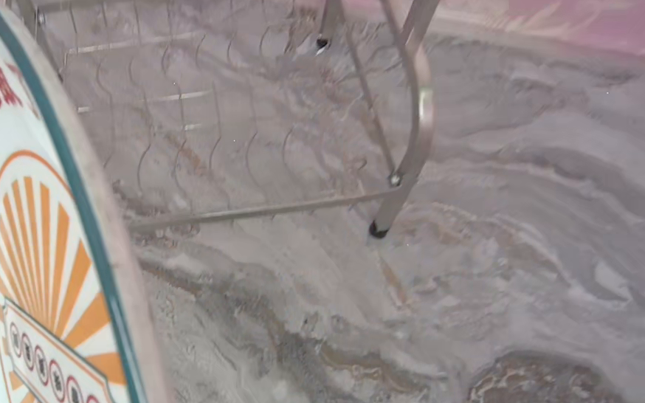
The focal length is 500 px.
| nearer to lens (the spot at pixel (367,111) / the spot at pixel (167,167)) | the spot at pixel (167,167) |
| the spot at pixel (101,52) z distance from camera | 55.5 cm |
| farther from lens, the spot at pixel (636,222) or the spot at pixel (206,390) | the spot at pixel (636,222) |
